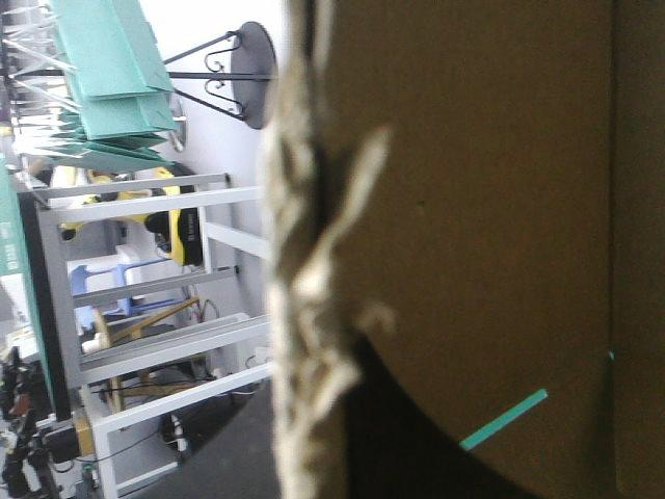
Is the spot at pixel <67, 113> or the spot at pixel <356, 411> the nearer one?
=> The spot at pixel <356, 411>.
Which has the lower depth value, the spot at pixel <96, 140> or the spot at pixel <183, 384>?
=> The spot at pixel <96, 140>.
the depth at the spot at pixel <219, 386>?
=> 6.7 feet.
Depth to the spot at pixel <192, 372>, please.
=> 13.9 feet.
